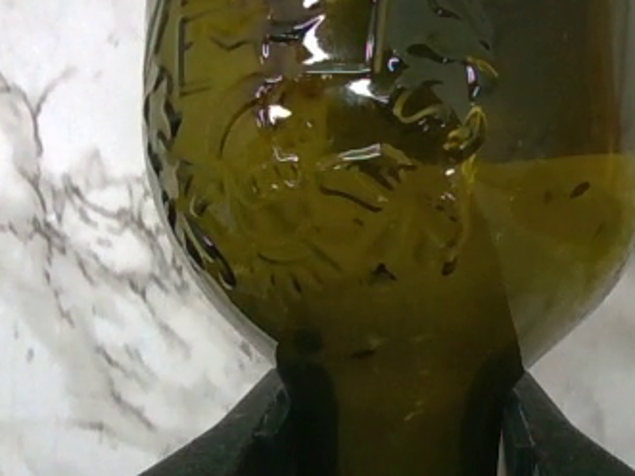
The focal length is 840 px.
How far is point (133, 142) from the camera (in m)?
0.24
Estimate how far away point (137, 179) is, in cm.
24.0
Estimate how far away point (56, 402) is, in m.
0.25
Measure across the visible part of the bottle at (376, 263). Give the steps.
Actual size: about 5.6 cm
Opposite edges: (191, 262), (623, 265)
Size in pixels = sqrt((623 - 191)^2 + (265 - 262)^2) = 432 px
